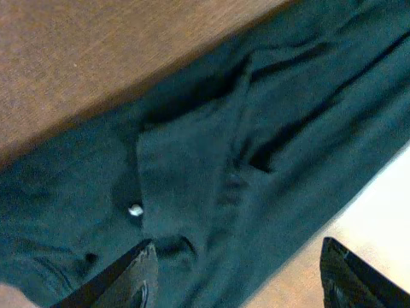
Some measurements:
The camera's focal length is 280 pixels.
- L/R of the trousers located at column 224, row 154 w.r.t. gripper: left
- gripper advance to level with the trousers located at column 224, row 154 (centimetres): 11.6
